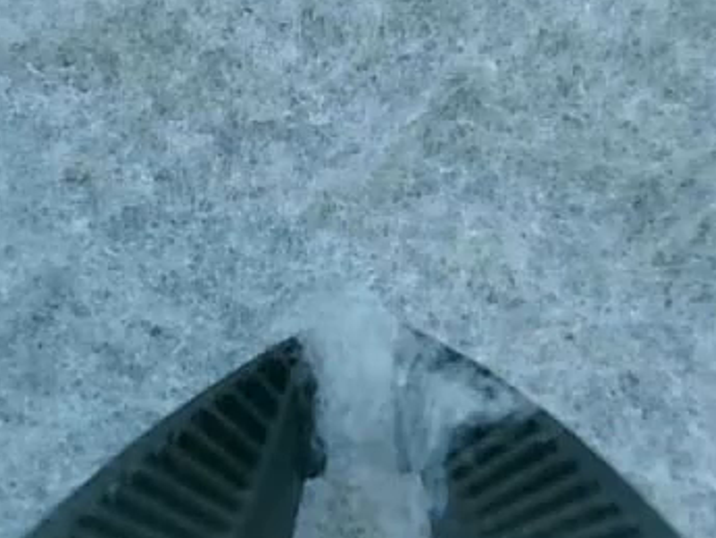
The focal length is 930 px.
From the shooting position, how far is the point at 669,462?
0.424 feet

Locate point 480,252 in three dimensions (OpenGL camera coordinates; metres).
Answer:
(0.017, 0.002, -0.132)

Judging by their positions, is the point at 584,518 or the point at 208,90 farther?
the point at 208,90

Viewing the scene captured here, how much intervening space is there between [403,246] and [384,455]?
2.9 centimetres

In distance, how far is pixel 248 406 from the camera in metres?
0.115

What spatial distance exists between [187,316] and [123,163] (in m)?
0.024

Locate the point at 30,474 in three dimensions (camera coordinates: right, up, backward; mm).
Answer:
(-47, -29, -136)

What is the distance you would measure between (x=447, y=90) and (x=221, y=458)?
61 millimetres

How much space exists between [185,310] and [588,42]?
69 mm

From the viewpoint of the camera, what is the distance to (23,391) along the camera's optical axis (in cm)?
13.6

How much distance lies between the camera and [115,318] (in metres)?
0.136

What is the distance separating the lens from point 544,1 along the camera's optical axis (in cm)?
13.2

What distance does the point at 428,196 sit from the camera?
133 millimetres

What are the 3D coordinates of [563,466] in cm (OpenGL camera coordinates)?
(2.2, -2.1, -10.3)

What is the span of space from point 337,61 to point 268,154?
0.017 metres

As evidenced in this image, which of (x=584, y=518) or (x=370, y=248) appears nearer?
(x=584, y=518)

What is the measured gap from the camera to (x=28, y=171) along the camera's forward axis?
137 mm

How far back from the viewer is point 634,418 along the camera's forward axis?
13.0 cm

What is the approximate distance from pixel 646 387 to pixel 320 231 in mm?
50

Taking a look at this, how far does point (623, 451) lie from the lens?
0.130 meters
